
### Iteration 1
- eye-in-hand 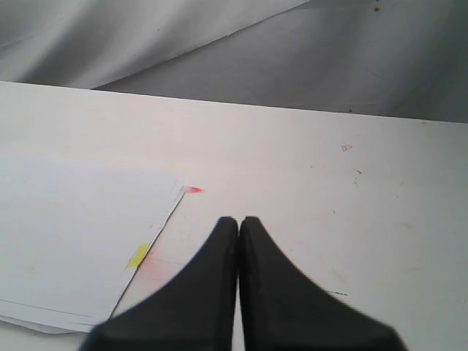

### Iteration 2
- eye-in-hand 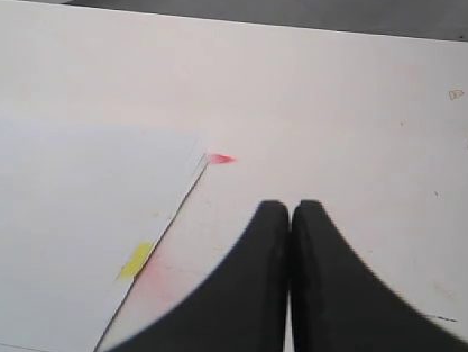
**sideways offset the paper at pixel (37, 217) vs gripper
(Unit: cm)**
Left by 17.1 cm

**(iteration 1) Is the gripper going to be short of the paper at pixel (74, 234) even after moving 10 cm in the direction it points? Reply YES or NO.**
YES

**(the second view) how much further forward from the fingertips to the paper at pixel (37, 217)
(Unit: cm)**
24.5 cm

